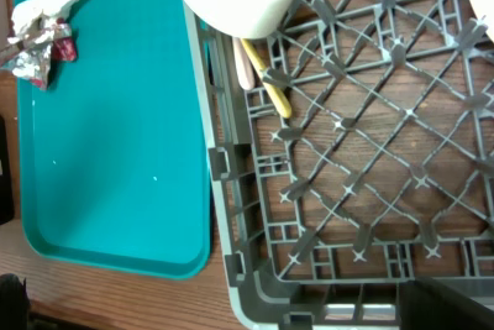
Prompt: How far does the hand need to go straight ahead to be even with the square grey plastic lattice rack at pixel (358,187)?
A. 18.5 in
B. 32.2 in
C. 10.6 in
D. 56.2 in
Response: C

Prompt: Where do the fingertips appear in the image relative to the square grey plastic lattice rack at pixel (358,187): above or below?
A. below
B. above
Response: A

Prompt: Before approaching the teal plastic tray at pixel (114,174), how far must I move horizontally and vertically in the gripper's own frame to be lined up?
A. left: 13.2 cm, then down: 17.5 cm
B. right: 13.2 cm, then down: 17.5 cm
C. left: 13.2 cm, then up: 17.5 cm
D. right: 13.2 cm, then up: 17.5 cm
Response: A

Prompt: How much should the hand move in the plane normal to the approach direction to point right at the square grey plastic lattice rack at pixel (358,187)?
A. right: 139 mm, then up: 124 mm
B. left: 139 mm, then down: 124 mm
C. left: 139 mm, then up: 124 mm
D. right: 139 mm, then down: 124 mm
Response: D

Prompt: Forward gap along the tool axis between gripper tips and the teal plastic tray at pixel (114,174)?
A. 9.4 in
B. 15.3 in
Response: B

